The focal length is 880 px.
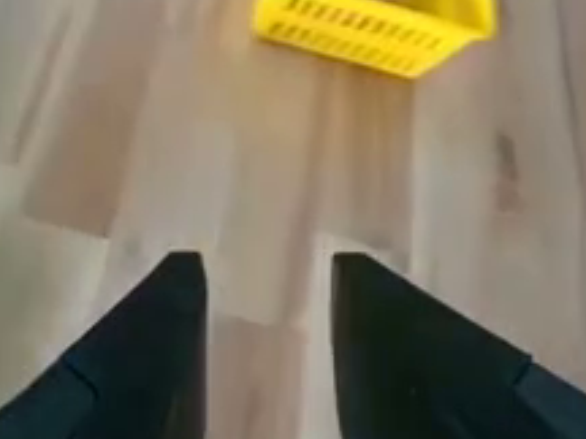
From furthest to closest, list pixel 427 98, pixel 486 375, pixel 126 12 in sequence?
pixel 427 98
pixel 126 12
pixel 486 375

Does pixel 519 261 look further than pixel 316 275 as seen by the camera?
Yes

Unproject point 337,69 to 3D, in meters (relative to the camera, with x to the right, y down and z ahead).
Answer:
(0.021, -0.076, 0.444)

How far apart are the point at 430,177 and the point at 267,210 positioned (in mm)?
88

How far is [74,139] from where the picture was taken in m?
0.37

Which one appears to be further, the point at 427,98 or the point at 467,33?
the point at 427,98

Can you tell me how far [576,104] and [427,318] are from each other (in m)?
0.43

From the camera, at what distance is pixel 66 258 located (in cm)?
34.7

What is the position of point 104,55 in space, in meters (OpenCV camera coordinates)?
(-0.088, -0.076, 0.398)

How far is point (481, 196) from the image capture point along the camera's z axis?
1.434 feet

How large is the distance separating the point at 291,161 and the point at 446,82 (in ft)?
0.36

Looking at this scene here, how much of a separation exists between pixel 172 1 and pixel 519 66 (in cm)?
19.6

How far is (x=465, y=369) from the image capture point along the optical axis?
7.6 cm

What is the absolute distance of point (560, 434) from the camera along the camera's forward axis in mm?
66

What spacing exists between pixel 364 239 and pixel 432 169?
0.194 ft

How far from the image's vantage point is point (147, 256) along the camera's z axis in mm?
360

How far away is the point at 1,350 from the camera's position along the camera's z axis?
0.32 m

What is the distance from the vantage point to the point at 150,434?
62 millimetres

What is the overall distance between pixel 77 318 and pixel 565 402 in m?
0.29

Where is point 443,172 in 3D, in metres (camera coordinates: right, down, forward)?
(0.071, -0.024, 0.436)

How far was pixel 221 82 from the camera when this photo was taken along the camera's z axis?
16.30 inches

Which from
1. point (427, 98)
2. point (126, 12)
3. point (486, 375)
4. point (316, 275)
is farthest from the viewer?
point (427, 98)

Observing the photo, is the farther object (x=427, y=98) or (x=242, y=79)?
(x=427, y=98)
